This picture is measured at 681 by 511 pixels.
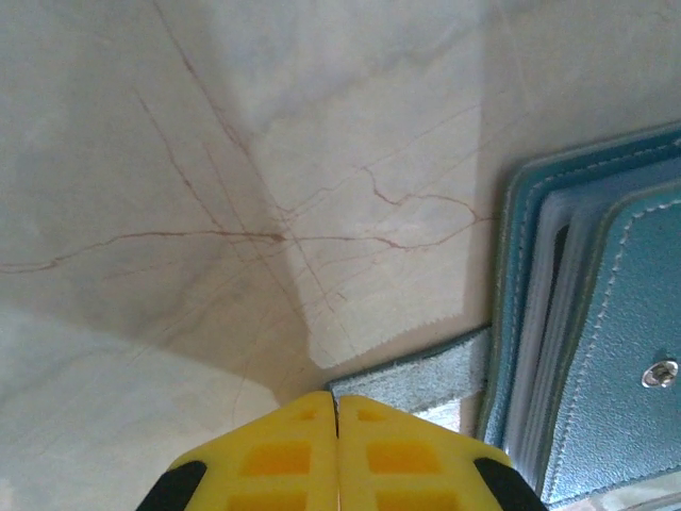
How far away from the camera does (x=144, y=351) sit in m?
0.077

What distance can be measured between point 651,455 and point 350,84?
137 millimetres

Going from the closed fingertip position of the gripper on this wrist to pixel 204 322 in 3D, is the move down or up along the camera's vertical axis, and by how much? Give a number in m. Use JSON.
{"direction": "up", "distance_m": 0.023}

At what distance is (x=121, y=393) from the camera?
0.080 metres

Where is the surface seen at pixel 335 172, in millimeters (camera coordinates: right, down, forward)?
(0, -14, 71)

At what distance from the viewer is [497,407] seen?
10.9 cm

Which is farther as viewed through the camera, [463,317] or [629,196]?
[463,317]

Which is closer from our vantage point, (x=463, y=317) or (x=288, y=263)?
(x=288, y=263)

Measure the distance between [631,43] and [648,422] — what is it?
0.094 metres

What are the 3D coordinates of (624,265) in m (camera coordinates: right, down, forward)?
(0.052, 0.002, 0.074)

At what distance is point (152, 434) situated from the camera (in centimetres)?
8.8

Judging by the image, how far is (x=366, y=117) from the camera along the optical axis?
0.067 metres

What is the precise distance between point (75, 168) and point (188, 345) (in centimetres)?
3.7

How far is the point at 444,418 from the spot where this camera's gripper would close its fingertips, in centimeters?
3.8

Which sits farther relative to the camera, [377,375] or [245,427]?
[377,375]

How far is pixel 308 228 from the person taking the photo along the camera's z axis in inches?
2.92

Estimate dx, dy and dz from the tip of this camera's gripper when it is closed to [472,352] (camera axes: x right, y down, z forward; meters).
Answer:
(0.033, -0.012, 0.009)

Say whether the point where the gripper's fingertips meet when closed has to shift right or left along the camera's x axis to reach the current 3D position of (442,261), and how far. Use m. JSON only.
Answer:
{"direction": "right", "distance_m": 0.022}

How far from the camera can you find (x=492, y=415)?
0.111 meters

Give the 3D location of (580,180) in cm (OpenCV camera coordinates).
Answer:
(4.7, -1.5, 7.9)

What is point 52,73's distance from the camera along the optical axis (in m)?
0.052

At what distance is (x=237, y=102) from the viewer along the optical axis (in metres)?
0.061

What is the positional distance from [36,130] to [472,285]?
84mm

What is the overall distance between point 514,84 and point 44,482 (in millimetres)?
120
